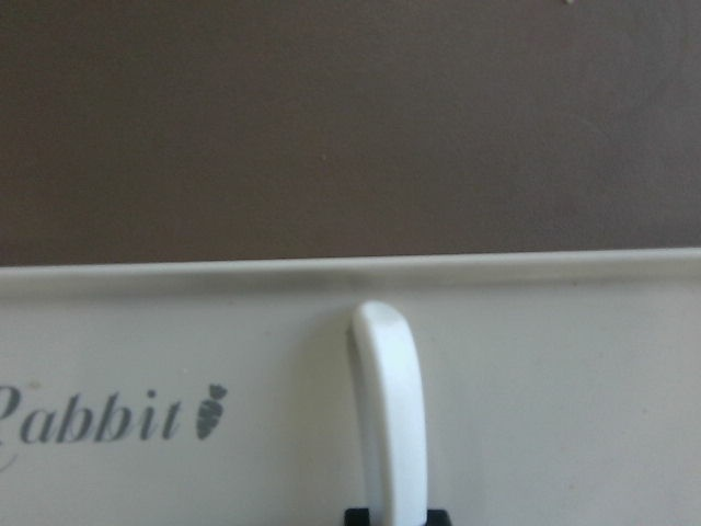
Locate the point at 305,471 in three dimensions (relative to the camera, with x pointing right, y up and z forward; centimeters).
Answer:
(-1.4, -6.4, 15.4)

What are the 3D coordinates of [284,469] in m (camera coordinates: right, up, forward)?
(-0.021, -0.063, 0.154)

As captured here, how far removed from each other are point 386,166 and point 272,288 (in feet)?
0.166

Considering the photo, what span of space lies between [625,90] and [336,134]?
3.54 inches

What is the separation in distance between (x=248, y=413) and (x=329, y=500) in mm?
36

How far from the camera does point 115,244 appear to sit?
152 millimetres

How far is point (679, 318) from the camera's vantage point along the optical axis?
15.7 cm

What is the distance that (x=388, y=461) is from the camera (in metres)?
0.139

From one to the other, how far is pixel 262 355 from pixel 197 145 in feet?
0.217

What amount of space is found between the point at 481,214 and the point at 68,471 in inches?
5.80

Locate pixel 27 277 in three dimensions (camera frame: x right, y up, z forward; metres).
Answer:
(-0.093, -0.005, 0.146)

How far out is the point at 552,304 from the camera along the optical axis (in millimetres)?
155

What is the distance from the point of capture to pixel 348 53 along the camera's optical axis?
0.152 meters

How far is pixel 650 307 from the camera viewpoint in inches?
6.15

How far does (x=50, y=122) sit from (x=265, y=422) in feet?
0.362

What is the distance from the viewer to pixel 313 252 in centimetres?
15.4

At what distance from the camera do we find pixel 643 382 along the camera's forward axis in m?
0.157

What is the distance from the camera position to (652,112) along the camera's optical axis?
0.156 meters
